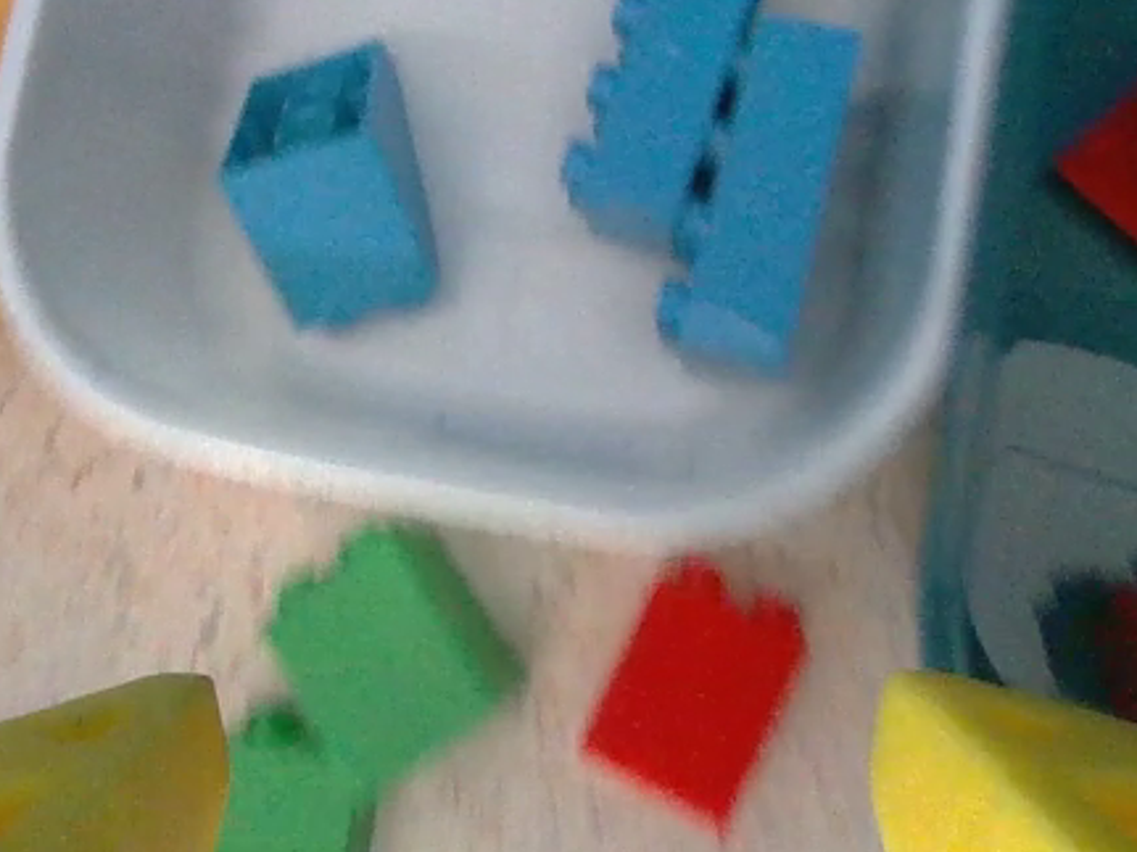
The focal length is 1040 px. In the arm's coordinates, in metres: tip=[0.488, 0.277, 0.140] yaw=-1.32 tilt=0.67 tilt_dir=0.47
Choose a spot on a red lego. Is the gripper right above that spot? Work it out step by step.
Red lego: pixel (697, 687)
Spot straight below the gripper: (641, 628)
Gap right in the image ≈ 0.011 m
Gap up in the image ≈ -0.010 m
Image right, in the arm's axes = (cos(yaw), sin(yaw)) = (cos(-1.32), sin(-1.32)) = (0.248, -0.969)
Image up, in the arm's axes = (-sin(yaw), cos(yaw)) = (0.969, 0.248)
Move = gap right × image right + gap up × image up = 0.011 × (0.248, -0.969) + (-0.010) × (0.969, 0.248) = (-0.007, -0.013) m
New position = tip + move = (0.488, 0.277) + (-0.007, -0.013) = (0.481, 0.264) m
Length of the move = √((-0.007)² + (-0.013)²) = 0.015 m
Lined up (within 0.02 m)? 0.015 < 0.02, so yes
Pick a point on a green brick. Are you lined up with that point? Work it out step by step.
Green brick: pixel (394, 658)
Spot straight below the gripper: (641, 628)
Gap right in the image ≈ -0.044 m
Gap up in the image ≈ -0.004 m
Image right, in the arm's axes = (cos(yaw), sin(yaw)) = (cos(-1.32), sin(-1.32)) = (0.248, -0.969)
Image up, in the arm's axes = (-sin(yaw), cos(yaw)) = (0.969, 0.248)
Move = gap right × image right + gap up × image up = -0.044 × (0.248, -0.969) + (-0.004) × (0.969, 0.248) = (-0.015, 0.042) m
New position = tip + move = (0.488, 0.277) + (-0.015, 0.042) = (0.473, 0.319) m
Length of the move = √((-0.015)² + 0.042²) = 0.045 m
Lined up (within 0.02 m)? 0.045 ≥ 0.02, so no
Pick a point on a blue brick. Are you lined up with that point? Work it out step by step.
Blue brick: pixel (323, 185)
Spot straight below the gripper: (641, 628)
Gap right in the image ≈ -0.055 m
Gap up in the image ≈ 0.083 m
Image right, in the arm's axes = (cos(yaw), sin(yaw)) = (cos(-1.32), sin(-1.32)) = (0.248, -0.969)
Image up, in the arm's axes = (-sin(yaw), cos(yaw)) = (0.969, 0.248)
Move = gap right × image right + gap up × image up = -0.055 × (0.248, -0.969) + 0.083 × (0.969, 0.248) = (0.067, 0.074) m
New position = tip + move = (0.488, 0.277) + (0.067, 0.074) = (0.555, 0.351) m
Length of the move = √(0.067² + 0.074²) = 0.100 m
Lined up (within 0.02 m)? 0.100 ≥ 0.02, so no
